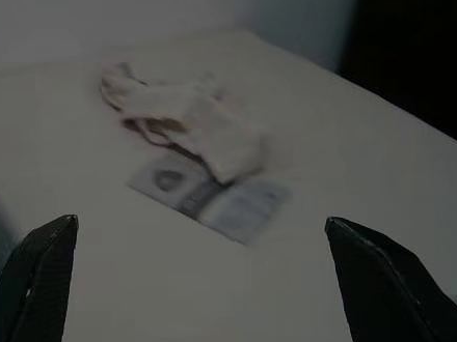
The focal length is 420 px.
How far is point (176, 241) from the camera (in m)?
0.54
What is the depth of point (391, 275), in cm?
8.2
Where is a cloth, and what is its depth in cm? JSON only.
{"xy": [185, 115], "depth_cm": 66.8}
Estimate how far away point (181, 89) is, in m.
0.70
